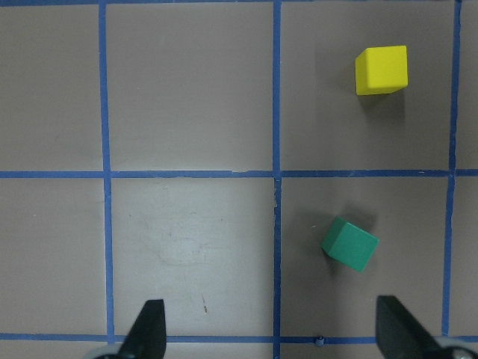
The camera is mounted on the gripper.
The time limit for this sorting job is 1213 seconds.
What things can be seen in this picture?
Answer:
A yellow cube and a green cube sit on a grey surface marked with blue grid lines, with dark gripper fingers at the bottom edge.
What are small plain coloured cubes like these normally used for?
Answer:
Stacking, building or sorting
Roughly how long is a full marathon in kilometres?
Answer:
About 42 kilometres
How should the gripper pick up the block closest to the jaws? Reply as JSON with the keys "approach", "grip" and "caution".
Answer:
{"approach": "come straight down from above, turned to line up with the block's angled sides", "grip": "close gently on two opposite side faces", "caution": "avoid gripping across the corners, as the block could twist or slip"}
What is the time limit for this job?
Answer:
1213 seconds
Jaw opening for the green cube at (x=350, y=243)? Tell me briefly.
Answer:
Maybe 63 millimeters.
